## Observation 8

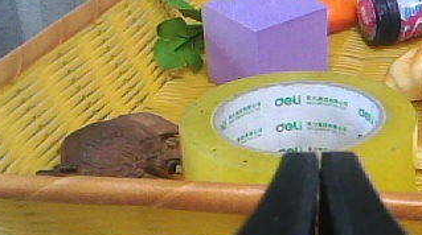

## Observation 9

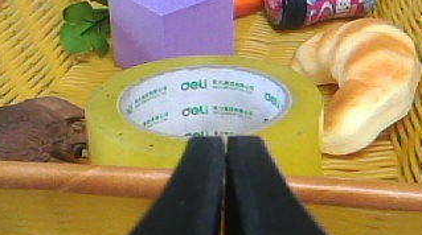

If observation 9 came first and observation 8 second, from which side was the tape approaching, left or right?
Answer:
Left.
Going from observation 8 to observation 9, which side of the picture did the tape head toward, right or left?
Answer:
Left.
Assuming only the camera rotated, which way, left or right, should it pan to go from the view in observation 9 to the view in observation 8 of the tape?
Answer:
Left.
